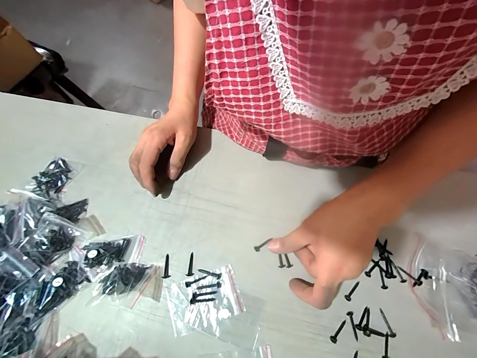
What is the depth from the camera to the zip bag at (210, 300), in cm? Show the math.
Opposite edges: (169, 313), (241, 296)
Actual size across the view ≈ 9.5 cm
Apparent size = sqrt((241 - 169)^2 + (313 - 296)^2) = 74 px
Focal length ≈ 210 px
Depth = focal length * actual size / apparent size = 210 * 9.5 / 74 = 27.0 cm
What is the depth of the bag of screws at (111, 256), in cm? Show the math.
Opposite edges: (82, 264), (144, 240)
Actual size across the view ≈ 9.0 cm
Apparent size = sqrt((144 - 82)^2 + (264 - 240)^2) = 66 px
Depth = focal length * actual size / apparent size = 210 * 9.0 / 66 = 28.6 cm
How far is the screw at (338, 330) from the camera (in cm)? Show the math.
Opposite edges: (345, 319), (334, 343)
Actual size across the view ≈ 3.3 cm
Apparent size = sqrt((345 - 334)^2 + (343 - 319)^2) = 26 px
Depth = focal length * actual size / apparent size = 210 * 3.3 / 26 = 26.7 cm
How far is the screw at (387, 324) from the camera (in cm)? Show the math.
Opposite edges: (379, 308), (395, 336)
Actual size across the view ≈ 4.1 cm
Apparent size = sqrt((395 - 379)^2 + (336 - 308)^2) = 32 px
Depth = focal length * actual size / apparent size = 210 * 4.1 / 32 = 26.9 cm
